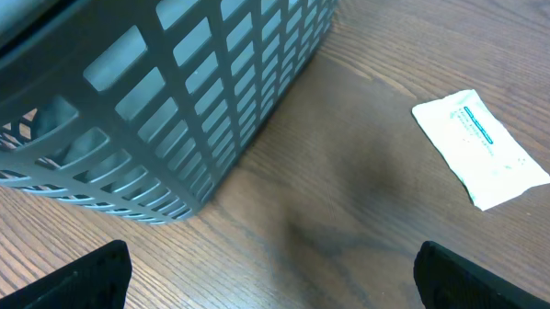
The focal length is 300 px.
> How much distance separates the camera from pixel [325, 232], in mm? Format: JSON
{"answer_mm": 305}
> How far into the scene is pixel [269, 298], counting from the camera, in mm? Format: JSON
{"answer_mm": 281}
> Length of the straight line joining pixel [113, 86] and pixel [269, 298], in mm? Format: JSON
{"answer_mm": 240}
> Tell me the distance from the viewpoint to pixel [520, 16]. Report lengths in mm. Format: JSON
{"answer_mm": 430}
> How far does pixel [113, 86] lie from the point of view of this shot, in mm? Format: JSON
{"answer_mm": 113}
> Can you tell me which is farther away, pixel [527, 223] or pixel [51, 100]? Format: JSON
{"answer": "pixel [527, 223]"}
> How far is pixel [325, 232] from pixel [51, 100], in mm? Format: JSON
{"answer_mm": 262}
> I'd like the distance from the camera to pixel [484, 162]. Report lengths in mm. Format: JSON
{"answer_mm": 329}
